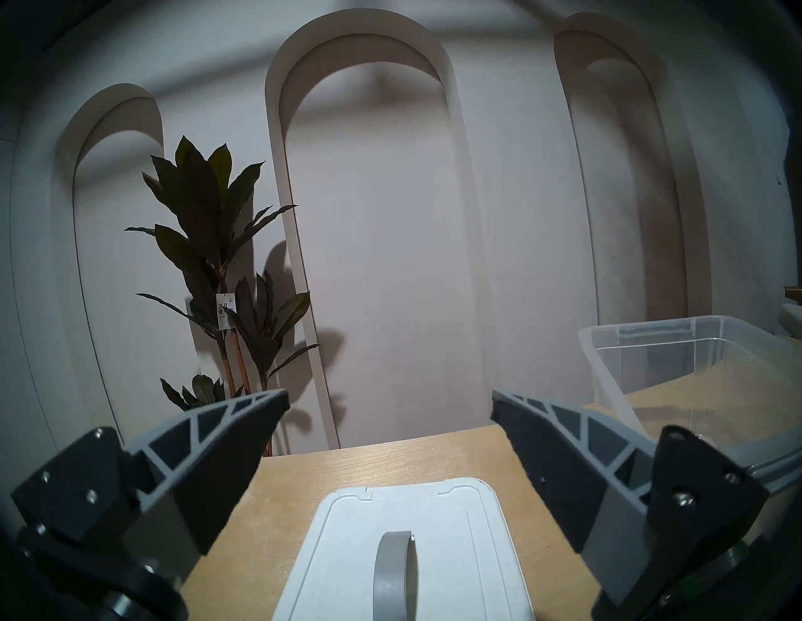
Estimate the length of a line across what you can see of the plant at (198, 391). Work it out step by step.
True size ≈ 20.4 cm
Edges: (166, 395), (224, 389)
Size in the image = √((224 − 166)² + (395 − 389)²) = 58 px
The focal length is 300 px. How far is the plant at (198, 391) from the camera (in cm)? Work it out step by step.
Depth = focal length × true size / size in the image = 300 × 20.4 / 58 = 105.5 cm
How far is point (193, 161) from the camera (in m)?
0.831
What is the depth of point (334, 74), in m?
1.355
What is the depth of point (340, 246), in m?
1.439
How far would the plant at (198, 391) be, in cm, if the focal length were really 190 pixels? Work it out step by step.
Depth = focal length × true size / size in the image = 190 × 20.4 / 58 = 66.8 cm
